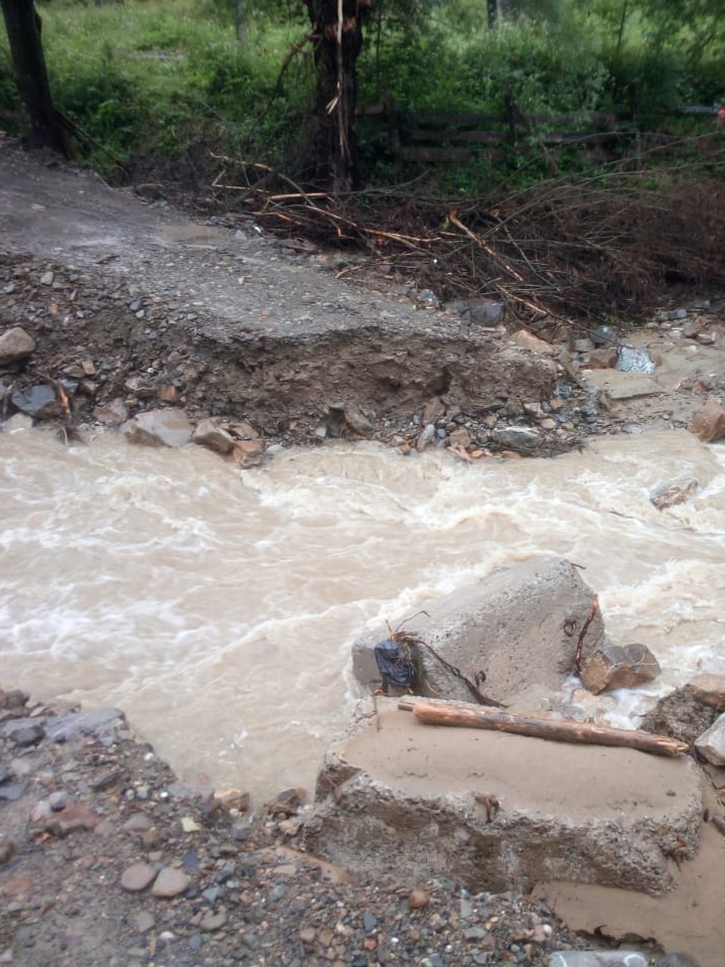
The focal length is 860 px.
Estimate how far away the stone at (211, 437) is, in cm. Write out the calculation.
Edges: (195, 427), (235, 445)
Actual size ≈ 33.8 cm
Size in pixels = √((235 − 195)² + (445 − 427)²) = 44 px
Depth = focal length × actual size ÷ size in pixels = 860 × 33.8 ÷ 44 = 660.6 cm
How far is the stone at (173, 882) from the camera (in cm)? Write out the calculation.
Edges: (152, 883), (190, 883)
Actual size ≈ 13.4 cm
Size in pixels = 190 − 152 = 38 px
Depth = focal length × actual size ÷ size in pixels = 860 × 13.4 ÷ 38 = 303.3 cm
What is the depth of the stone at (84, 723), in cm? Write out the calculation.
Edges: (45, 733), (123, 715)
Actual size ≈ 35.8 cm
Size in pixels = √((123 − 45)² + (733 − 715)²) = 80 px
Depth = focal length × actual size ÷ size in pixels = 860 × 35.8 ÷ 80 = 384.8 cm
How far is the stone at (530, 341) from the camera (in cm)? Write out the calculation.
Edges: (513, 332), (552, 355)
Actual size ≈ 39.8 cm
Size in pixels = √((552 − 513)² + (355 − 332)²) = 45 px
Depth = focal length × actual size ÷ size in pixels = 860 × 39.8 ÷ 45 = 760.6 cm
